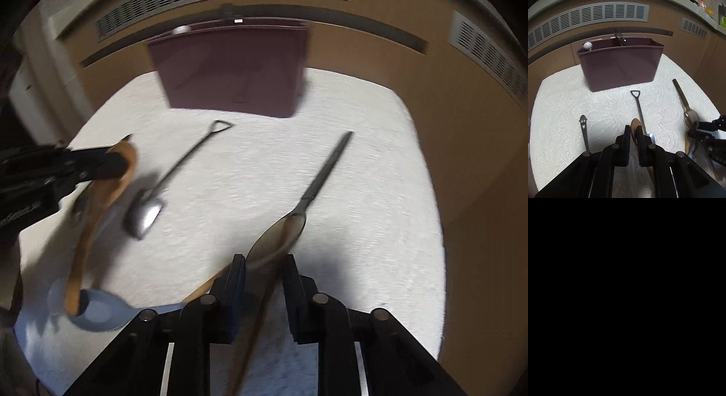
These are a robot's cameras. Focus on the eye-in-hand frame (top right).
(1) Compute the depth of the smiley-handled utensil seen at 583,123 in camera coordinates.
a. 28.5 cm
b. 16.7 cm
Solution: b.
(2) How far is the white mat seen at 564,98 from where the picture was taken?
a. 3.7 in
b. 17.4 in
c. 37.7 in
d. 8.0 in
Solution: d.
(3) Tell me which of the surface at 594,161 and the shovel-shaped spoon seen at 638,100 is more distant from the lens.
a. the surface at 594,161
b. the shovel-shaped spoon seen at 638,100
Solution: b.
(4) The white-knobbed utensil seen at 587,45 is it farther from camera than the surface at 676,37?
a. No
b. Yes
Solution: a.
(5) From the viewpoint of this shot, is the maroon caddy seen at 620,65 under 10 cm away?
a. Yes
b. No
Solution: b.
